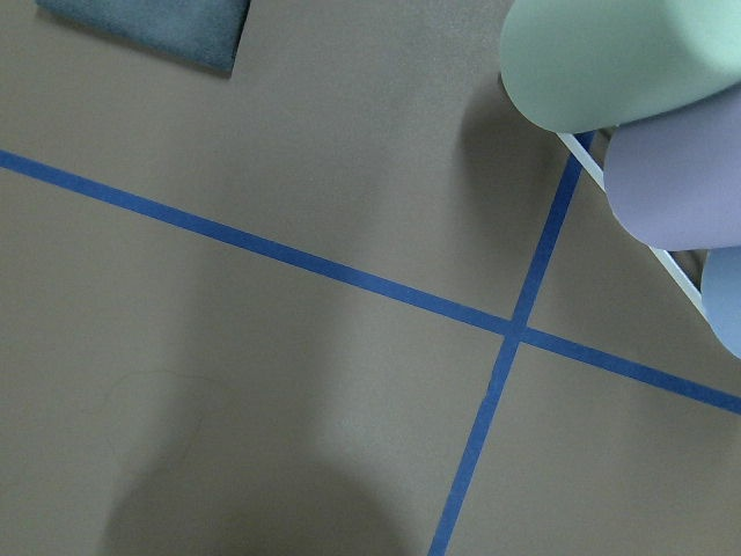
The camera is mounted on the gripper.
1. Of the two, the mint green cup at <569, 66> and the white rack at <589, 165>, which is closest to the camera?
mint green cup
